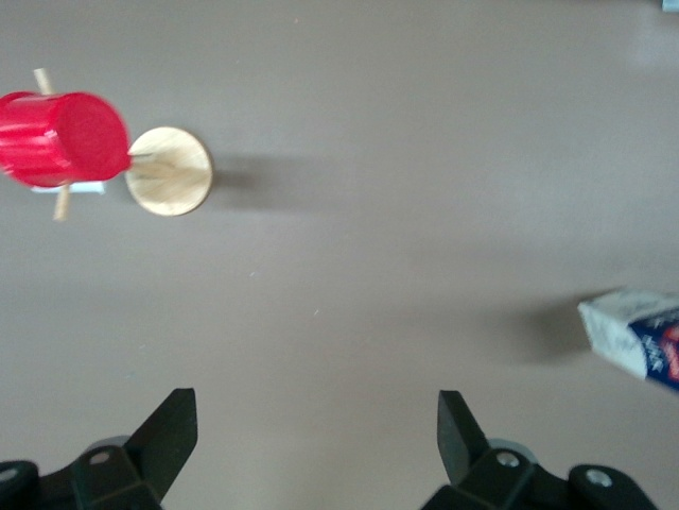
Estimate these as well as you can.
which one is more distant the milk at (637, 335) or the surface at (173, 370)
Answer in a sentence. Depth comparison of the milk at (637, 335) and the surface at (173, 370): the farther is the surface at (173, 370).
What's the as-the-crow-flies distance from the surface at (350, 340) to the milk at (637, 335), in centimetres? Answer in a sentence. Going straight from the surface at (350, 340) to the milk at (637, 335) covers 35.1 centimetres.
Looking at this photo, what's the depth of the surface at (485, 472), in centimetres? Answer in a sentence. The surface at (485, 472) is at a depth of 9.9 centimetres.
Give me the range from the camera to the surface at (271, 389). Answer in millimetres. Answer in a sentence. The surface at (271, 389) appears at a camera distance of 610 millimetres.
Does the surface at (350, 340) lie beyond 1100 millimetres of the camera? no
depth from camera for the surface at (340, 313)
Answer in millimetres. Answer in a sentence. The surface at (340, 313) lies at roughly 592 millimetres from the camera.
